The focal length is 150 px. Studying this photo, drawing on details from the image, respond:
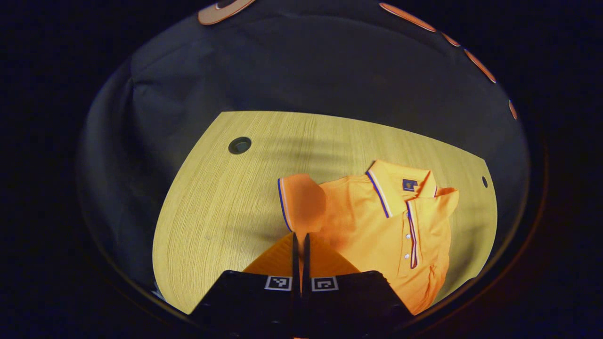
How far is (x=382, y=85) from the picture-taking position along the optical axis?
232 mm

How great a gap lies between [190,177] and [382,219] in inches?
16.33

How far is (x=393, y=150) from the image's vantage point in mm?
314

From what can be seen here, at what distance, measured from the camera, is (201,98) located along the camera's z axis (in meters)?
0.341

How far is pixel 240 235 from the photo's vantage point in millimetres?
222

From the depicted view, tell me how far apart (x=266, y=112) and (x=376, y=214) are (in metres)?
0.402

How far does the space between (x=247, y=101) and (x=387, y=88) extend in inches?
14.54

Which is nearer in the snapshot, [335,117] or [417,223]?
[417,223]

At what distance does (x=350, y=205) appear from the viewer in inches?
9.70

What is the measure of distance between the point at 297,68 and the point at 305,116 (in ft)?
0.507

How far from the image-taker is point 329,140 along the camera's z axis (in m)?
0.336

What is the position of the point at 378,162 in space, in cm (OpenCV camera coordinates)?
(16.0, -2.7, 28.6)

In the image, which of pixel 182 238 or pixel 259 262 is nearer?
pixel 259 262

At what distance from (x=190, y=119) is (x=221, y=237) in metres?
0.458

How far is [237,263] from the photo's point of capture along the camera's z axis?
0.629 ft

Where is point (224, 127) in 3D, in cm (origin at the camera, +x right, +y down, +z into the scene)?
(-21.8, -14.7, 37.1)

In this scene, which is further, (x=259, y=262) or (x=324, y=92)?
(x=324, y=92)

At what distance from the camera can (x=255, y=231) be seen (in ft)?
0.743

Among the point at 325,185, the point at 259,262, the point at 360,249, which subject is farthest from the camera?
the point at 325,185

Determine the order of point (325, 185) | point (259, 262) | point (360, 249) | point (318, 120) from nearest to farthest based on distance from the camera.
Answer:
point (259, 262) → point (360, 249) → point (325, 185) → point (318, 120)

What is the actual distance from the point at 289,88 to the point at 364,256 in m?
0.426

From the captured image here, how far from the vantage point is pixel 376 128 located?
356 mm

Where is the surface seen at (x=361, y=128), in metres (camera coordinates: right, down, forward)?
(0.155, -0.133, 0.358)
